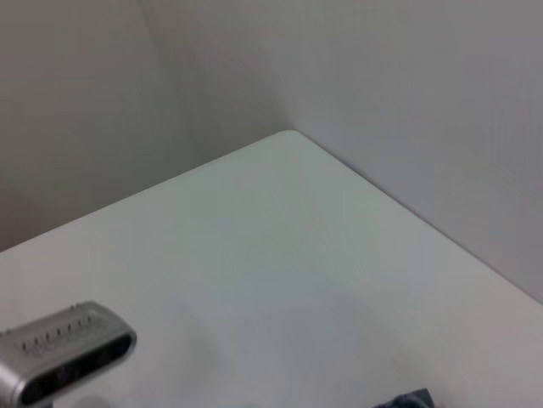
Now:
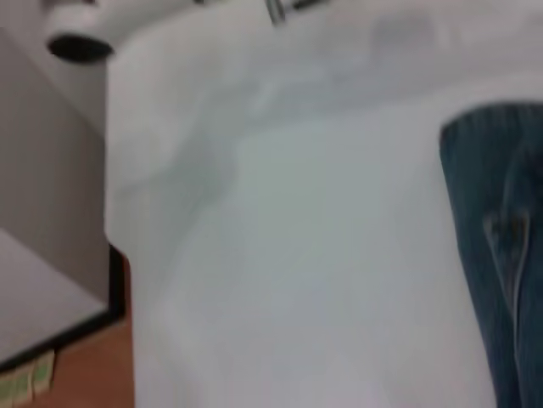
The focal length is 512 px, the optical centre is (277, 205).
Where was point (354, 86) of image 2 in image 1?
[161, 370]
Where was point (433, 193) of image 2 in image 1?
out of view
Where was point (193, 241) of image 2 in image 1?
out of view
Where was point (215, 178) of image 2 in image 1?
out of view
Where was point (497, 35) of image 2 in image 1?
[276, 331]
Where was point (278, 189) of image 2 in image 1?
out of view
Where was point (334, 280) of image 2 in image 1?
out of view
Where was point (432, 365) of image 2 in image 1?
out of view
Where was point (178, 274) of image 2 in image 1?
out of view
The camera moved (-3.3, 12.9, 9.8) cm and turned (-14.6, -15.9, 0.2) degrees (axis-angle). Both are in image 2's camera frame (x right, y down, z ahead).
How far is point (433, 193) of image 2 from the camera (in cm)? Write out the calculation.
Same point in image 1: out of view, so can't triangulate
Depth ≈ 33.4 cm
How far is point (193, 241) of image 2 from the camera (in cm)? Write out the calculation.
Same point in image 1: out of view, so can't triangulate
Depth ≈ 39.9 cm
